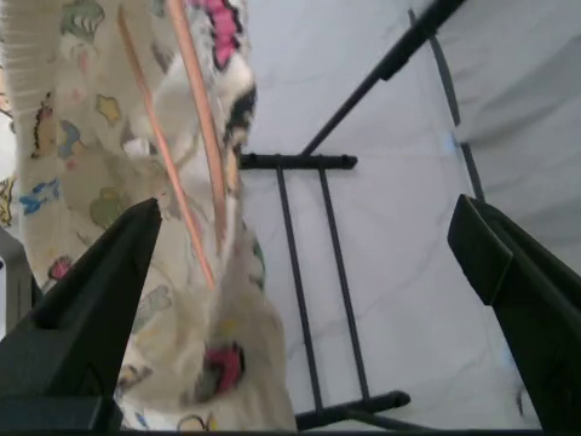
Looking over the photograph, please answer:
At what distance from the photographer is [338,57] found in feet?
4.69

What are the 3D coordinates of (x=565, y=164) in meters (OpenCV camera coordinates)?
(0.847, -0.166, 1.217)

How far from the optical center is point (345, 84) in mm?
1405

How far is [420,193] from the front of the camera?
1.38 metres

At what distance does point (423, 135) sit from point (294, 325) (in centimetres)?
86.8

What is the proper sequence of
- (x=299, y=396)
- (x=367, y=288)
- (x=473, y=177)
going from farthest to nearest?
(x=473, y=177) → (x=367, y=288) → (x=299, y=396)

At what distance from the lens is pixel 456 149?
1502 millimetres

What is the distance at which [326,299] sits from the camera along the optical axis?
3.698 ft

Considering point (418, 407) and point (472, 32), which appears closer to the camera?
point (418, 407)

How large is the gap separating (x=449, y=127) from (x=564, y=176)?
44.5 cm

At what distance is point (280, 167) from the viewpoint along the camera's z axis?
118.5cm

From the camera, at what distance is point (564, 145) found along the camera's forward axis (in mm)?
1219

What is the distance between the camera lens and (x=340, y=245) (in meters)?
1.20

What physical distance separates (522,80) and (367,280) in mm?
822

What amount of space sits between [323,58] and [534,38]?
0.68 m

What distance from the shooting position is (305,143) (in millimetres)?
1266

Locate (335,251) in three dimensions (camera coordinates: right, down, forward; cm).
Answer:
(13.4, 10.0, 117.9)

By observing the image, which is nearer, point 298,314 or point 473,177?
point 298,314

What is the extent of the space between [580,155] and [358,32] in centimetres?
86.7

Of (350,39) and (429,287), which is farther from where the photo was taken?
(350,39)

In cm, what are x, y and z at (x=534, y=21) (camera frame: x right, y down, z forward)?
(78.7, -63.6, 127.2)

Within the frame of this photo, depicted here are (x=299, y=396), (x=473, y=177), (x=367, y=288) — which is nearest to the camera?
(x=299, y=396)

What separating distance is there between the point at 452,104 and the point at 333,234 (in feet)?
2.59
